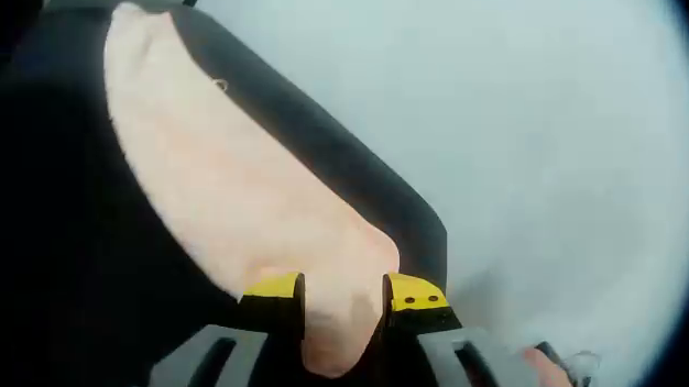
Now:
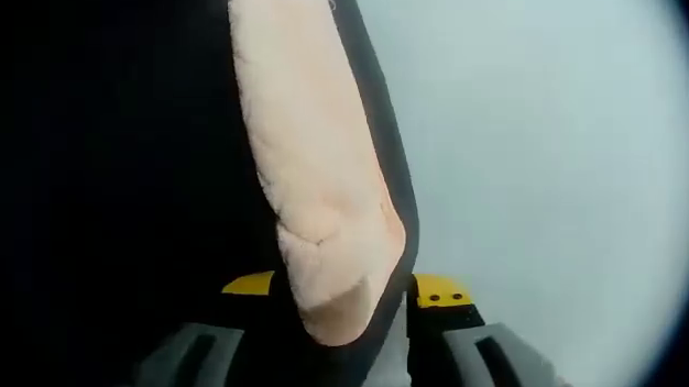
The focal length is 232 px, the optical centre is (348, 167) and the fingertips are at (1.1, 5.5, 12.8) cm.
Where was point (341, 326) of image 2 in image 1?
[334, 359]
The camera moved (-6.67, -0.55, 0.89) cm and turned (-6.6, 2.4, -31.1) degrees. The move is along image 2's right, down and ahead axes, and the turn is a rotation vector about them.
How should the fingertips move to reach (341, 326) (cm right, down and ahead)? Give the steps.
In image 1: (334, 359)
Lens distortion: too large to triangulate
Estimated depth: about 10.8 cm
Right of the camera: about -0.4 cm
Down from the camera: about 8.9 cm
Offset = (right, down, depth) - fingertips = (-0.4, 8.9, 10.8) - (1.1, 5.5, 12.8) = (-1.5, 3.4, -2.0) cm
If I closed now, would that point be between the fingertips? no
